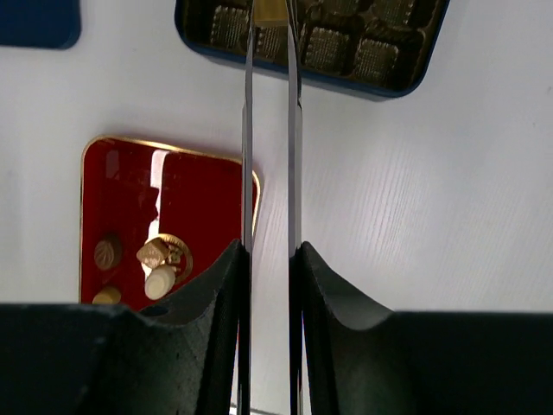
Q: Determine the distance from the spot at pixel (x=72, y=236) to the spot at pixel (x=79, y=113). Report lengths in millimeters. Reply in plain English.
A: As the crow flies, the spot at pixel (x=72, y=236) to the spot at pixel (x=79, y=113) is 126 mm.
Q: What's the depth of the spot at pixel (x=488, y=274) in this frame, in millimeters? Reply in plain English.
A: The camera sees the spot at pixel (x=488, y=274) at a depth of 325 mm.
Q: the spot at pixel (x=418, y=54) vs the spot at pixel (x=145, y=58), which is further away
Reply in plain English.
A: Of the spot at pixel (x=418, y=54) and the spot at pixel (x=145, y=58), the more distant from the viewpoint is the spot at pixel (x=145, y=58).
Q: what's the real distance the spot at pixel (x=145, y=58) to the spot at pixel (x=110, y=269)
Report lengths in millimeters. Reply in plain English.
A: Taking depth into account, the spot at pixel (x=145, y=58) and the spot at pixel (x=110, y=269) are 212 mm apart.
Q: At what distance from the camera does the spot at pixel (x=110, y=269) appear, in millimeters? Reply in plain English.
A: The spot at pixel (x=110, y=269) has a depth from the camera of 351 mm.
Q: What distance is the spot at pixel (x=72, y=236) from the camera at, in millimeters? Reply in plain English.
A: The distance from the camera to the spot at pixel (x=72, y=236) comes out to 349 mm.
